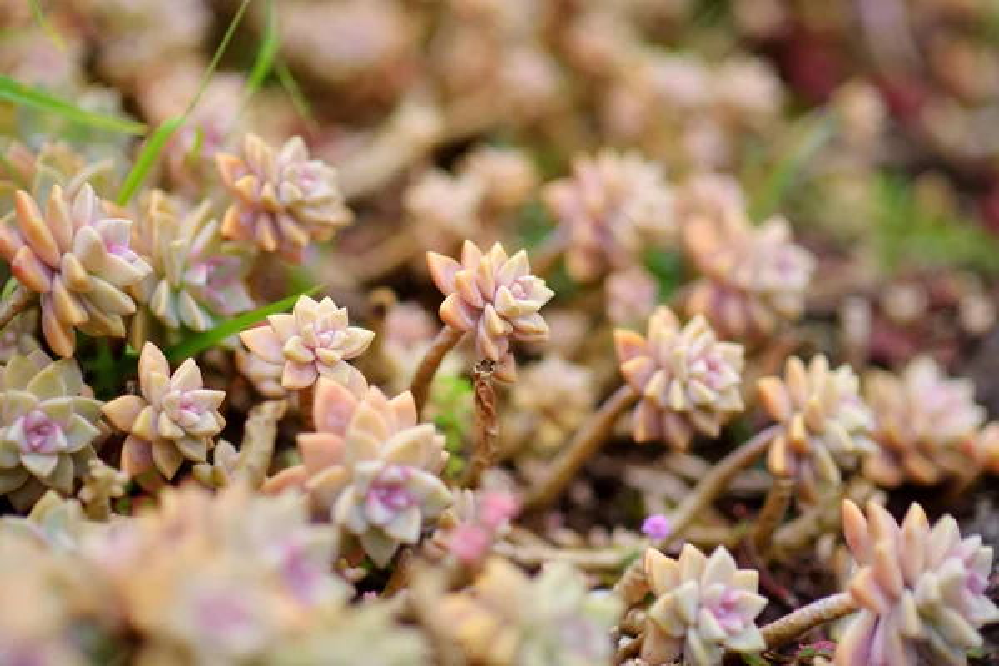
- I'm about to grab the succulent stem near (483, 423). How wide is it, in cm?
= 0.8
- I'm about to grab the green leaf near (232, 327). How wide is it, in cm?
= 0.5
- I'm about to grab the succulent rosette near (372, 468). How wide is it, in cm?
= 5.6
